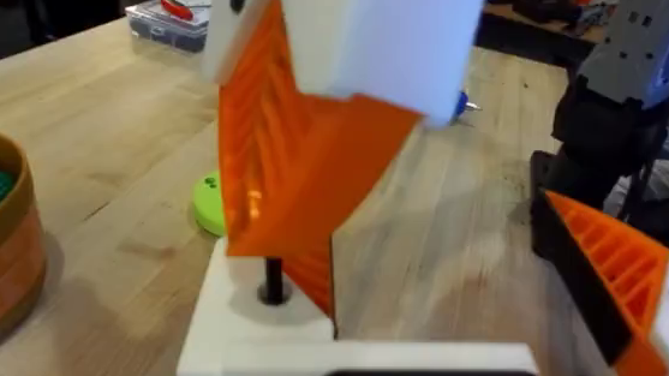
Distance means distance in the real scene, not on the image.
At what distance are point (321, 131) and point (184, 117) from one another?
0.473m

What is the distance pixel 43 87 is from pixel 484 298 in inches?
22.09

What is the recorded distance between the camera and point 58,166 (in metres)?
0.426

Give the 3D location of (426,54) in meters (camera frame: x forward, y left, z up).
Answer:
(0.091, -0.019, 0.028)

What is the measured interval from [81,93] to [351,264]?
409mm

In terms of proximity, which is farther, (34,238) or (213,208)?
(213,208)

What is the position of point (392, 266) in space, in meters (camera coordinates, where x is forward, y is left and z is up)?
(0.385, -0.051, -0.069)

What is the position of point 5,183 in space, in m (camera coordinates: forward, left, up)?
(0.285, 0.216, 0.003)

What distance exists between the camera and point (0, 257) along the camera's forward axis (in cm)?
25.1

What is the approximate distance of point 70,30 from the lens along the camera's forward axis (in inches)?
91.05

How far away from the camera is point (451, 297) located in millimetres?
367

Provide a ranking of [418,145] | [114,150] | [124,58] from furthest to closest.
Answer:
[124,58] → [418,145] → [114,150]

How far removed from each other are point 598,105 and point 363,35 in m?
0.378

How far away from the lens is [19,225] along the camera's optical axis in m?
0.261

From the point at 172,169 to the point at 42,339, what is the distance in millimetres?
201

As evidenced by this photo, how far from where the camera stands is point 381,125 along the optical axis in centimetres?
9.8

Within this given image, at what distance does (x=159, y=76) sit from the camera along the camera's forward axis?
603 millimetres

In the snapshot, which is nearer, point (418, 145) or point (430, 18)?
point (430, 18)

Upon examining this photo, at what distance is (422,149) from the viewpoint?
1.803 feet

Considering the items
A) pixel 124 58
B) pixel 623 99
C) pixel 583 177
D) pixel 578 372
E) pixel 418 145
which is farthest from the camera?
pixel 124 58

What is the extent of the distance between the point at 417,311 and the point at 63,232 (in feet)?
0.980

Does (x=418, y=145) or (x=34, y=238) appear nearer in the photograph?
(x=34, y=238)

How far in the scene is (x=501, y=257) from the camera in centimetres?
41.3
